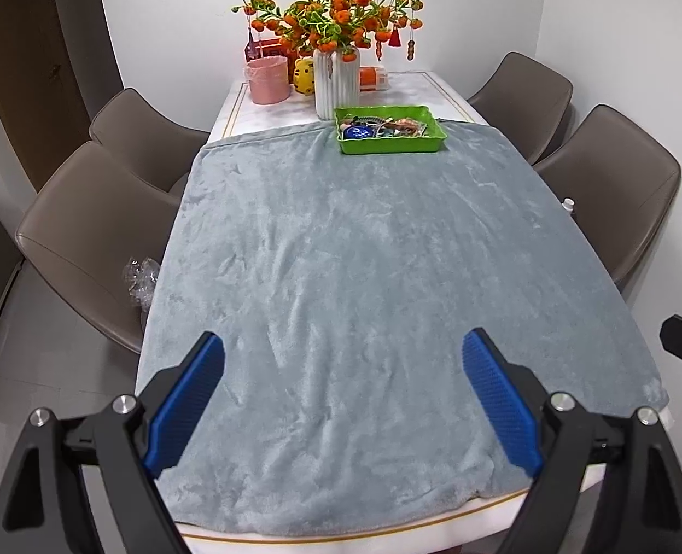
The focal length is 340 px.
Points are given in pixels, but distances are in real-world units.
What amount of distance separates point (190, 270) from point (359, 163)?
1.299 ft

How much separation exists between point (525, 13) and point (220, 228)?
1390 millimetres

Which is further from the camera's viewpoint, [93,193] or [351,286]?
[93,193]

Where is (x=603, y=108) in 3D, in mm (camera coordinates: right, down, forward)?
(826, -501, 704)

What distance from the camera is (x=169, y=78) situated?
37.99 inches

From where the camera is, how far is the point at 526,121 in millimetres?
986

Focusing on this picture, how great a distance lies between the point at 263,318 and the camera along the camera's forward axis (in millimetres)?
452

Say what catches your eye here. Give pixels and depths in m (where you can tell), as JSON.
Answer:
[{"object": "grey cloth", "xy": [368, 274], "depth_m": 0.493}, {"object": "pink cup", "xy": [267, 81], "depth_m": 0.843}, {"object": "small white bottle", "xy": [568, 204]}, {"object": "green tray", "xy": [391, 146], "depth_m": 0.676}]

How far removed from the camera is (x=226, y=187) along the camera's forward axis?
63.3 centimetres

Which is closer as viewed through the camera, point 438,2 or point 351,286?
point 351,286

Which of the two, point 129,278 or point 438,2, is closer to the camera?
point 129,278

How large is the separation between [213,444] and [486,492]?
0.318 meters

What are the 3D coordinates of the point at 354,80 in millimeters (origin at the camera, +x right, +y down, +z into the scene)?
(33, -475, 713)

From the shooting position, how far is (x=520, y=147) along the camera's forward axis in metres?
1.027

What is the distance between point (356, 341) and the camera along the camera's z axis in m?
0.427

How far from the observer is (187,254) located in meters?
0.525

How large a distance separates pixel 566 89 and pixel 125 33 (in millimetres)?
1579

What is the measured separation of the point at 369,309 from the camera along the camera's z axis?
0.457 m
